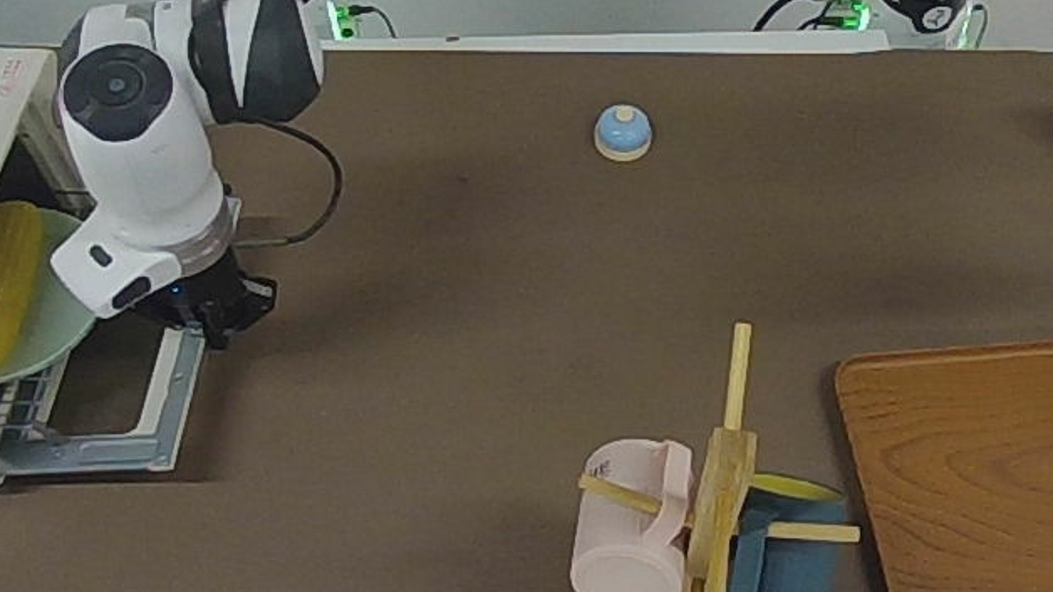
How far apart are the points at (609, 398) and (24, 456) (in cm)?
51.5
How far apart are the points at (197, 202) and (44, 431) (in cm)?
31.1
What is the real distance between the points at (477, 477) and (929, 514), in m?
0.401
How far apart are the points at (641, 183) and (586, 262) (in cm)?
12.3
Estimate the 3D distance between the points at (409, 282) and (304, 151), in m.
0.219
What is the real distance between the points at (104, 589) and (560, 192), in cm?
57.1
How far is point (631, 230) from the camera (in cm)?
109.5
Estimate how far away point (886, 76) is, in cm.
122.7
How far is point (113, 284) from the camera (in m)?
0.755
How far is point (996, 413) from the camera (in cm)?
96.5
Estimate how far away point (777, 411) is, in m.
0.969
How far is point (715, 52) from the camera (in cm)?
125.0
